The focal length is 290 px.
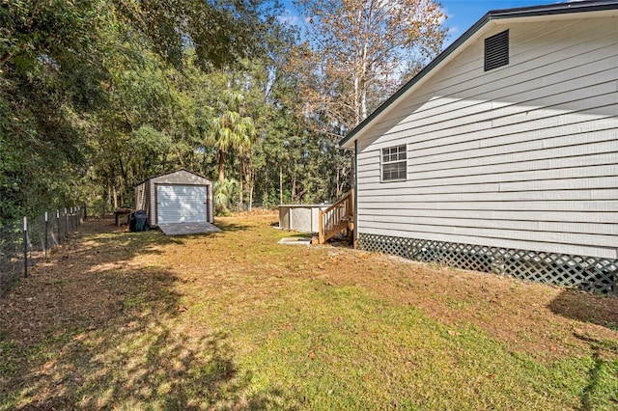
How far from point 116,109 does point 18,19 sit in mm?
9282

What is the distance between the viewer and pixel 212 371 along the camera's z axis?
2562mm

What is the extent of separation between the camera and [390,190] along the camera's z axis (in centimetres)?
741

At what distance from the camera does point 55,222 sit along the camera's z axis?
8070 millimetres

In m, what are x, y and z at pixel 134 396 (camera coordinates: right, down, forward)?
(-1.35, 1.47, 2.25)

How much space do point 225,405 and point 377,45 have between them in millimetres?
14455

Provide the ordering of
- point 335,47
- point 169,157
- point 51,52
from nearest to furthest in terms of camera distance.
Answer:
point 51,52 → point 335,47 → point 169,157

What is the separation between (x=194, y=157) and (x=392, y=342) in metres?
24.9

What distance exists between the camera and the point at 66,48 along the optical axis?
15.1 ft

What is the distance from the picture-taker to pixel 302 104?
1812 centimetres

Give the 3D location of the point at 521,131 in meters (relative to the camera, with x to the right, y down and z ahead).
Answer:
(3.73, -1.29, 5.11)

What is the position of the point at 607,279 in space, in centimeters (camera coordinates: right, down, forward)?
(438, 108, 427)

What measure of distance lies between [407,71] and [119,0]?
13816mm

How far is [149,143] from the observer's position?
16.9 metres

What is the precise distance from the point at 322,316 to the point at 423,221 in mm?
4033

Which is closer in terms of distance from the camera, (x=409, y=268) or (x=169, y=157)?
(x=409, y=268)

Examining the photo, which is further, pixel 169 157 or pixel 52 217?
pixel 169 157

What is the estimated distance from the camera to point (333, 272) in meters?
5.82

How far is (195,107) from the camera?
846 inches

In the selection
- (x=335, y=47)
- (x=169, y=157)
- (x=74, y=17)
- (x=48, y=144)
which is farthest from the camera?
(x=169, y=157)

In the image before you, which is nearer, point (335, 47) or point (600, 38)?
point (600, 38)

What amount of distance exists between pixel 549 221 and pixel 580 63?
247 centimetres

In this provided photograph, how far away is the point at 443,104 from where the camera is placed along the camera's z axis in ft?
20.5
